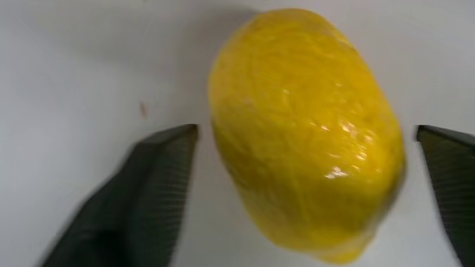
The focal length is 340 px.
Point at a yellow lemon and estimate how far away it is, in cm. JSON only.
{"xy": [307, 130], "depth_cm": 7.9}
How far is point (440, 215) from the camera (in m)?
0.091
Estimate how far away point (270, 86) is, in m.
0.084
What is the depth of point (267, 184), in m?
0.084
